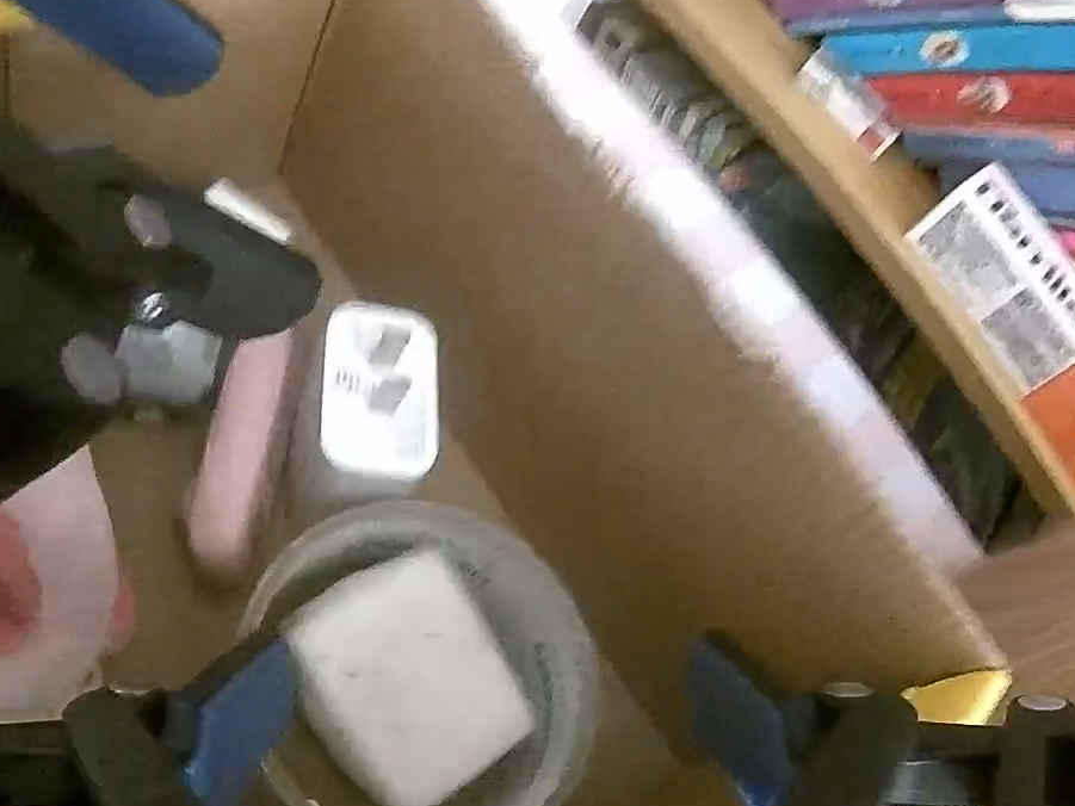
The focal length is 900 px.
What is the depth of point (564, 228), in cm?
19.4
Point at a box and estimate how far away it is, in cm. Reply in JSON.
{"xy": [445, 144], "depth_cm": 21.4}
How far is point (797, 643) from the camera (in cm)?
18.2
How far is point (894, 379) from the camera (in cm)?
45.0
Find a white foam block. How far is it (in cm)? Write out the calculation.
Location: (412, 698)
Opposite edges: (340, 582), (471, 780)
Span in the image = √((471 − 340)² + (780 − 582)²) = 237 px
Physical span ≈ 5.3 cm
Distance from the camera = focal length × physical span ÷ span in the image = 900 × 5.3 ÷ 237 = 20.1 cm
